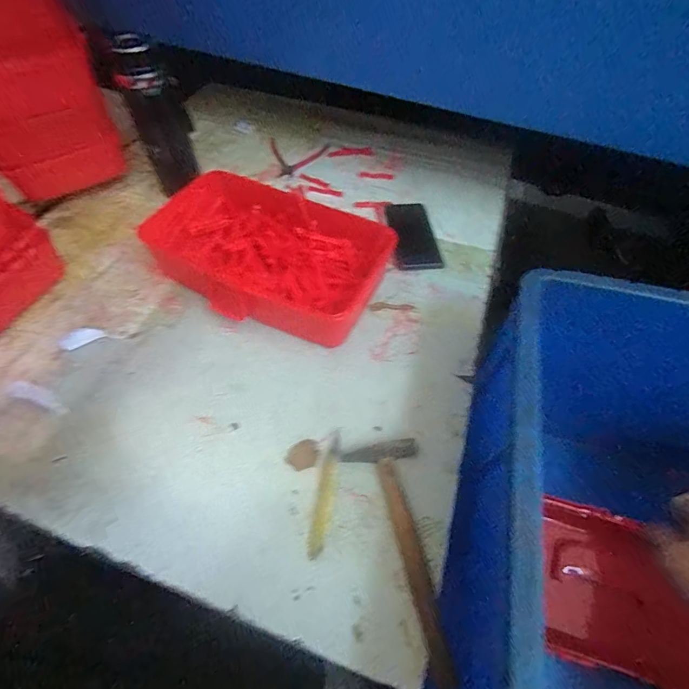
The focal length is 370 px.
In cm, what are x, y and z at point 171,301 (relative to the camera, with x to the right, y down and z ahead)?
(-26.9, -6.7, 58.1)

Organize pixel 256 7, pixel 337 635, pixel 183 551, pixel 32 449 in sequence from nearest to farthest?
1. pixel 337 635
2. pixel 183 551
3. pixel 32 449
4. pixel 256 7

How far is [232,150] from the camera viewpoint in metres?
0.83

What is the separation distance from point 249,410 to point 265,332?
0.12 metres

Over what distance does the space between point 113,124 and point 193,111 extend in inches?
8.16

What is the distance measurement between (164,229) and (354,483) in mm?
478

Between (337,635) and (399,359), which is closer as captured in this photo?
(337,635)

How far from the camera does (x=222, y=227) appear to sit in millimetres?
612

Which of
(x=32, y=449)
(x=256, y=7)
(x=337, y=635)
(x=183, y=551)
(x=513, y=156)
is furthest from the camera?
(x=513, y=156)

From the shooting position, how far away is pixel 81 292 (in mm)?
591

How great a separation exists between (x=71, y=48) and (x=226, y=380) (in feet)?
1.96

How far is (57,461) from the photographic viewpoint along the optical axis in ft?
1.47

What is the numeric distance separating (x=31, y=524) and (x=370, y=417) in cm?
39.6

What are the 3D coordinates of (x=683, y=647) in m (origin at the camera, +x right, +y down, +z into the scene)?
(0.478, 0.426, 0.527)

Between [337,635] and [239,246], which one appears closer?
[337,635]

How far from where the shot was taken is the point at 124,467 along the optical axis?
448 millimetres

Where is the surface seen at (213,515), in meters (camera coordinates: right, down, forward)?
(-0.146, 0.192, 0.419)

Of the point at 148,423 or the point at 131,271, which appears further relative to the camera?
the point at 131,271

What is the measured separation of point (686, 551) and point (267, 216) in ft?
2.03

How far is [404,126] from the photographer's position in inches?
33.35

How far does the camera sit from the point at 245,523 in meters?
0.41

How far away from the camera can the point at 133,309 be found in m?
0.58

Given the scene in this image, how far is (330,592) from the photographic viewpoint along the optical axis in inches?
14.94
